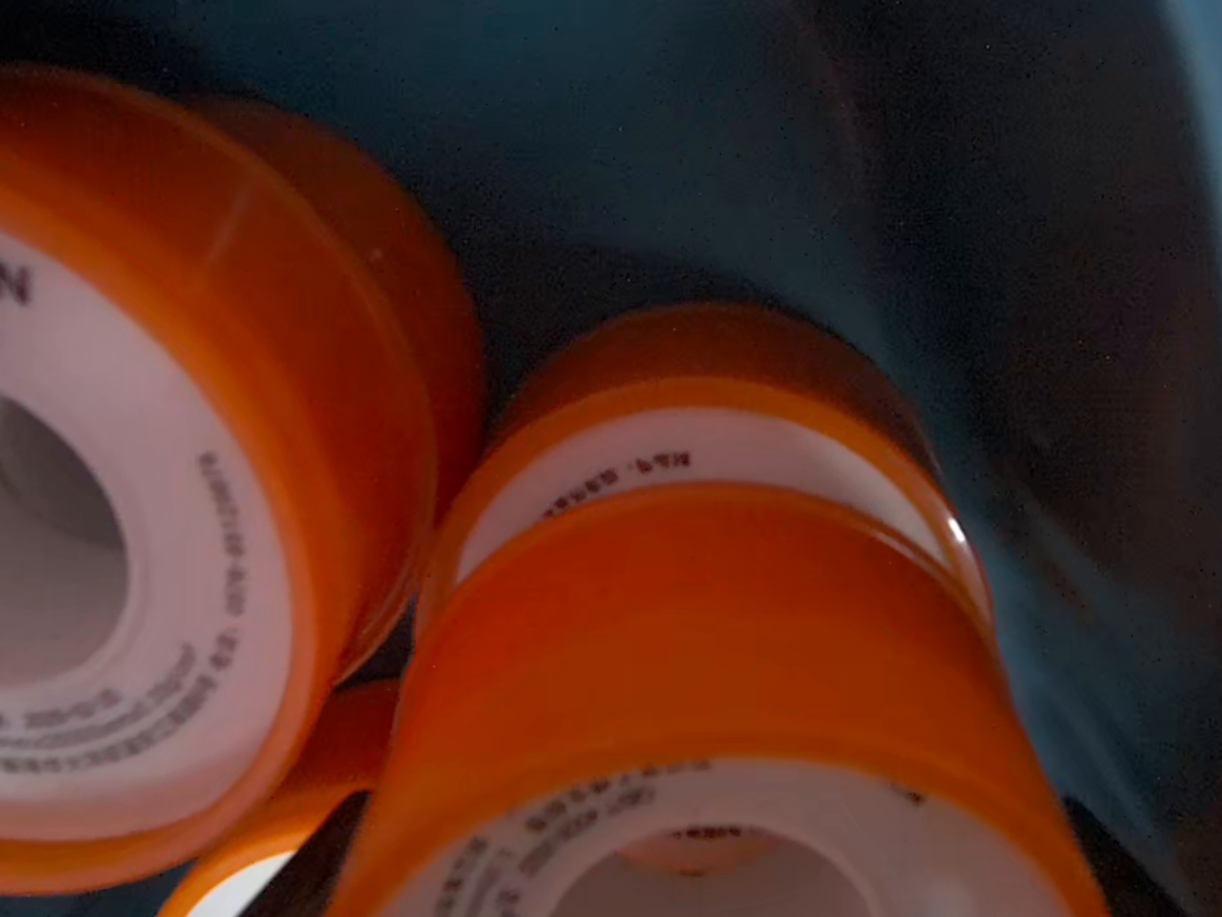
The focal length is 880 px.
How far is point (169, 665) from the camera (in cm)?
8.1
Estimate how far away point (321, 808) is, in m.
0.113
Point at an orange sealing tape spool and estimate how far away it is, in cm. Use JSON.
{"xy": [708, 660], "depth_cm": 6.1}
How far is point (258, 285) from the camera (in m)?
0.079
